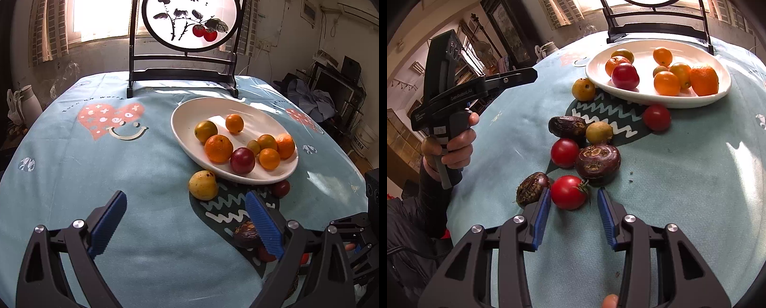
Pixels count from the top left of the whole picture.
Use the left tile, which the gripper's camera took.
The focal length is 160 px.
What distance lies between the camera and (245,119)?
1.195ft

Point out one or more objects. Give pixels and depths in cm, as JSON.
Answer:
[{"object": "framed round painting", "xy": [190, 18], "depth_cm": 34.3}, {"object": "yellow fruit", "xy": [202, 185], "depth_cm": 18.8}, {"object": "white plate", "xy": [185, 128], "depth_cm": 29.5}]

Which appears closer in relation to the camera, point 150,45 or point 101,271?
point 101,271

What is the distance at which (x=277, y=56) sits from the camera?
106.1 cm

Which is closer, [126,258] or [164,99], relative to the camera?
[126,258]

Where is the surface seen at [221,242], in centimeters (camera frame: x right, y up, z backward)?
(3.8, -10.5, -16.2)

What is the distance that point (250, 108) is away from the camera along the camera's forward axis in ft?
1.213

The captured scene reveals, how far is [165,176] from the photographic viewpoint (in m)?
0.222

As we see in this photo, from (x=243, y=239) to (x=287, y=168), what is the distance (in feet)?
0.531

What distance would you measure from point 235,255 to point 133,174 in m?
0.171

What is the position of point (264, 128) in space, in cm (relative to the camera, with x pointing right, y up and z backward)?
(18.3, 5.9, -34.6)

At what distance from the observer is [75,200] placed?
0.162 metres

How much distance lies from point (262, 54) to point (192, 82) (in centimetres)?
97.2

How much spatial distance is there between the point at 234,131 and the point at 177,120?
0.116 metres

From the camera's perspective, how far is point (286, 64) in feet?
3.641

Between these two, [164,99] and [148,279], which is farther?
[164,99]

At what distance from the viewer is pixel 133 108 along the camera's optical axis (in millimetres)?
339

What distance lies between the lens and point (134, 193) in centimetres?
19.3
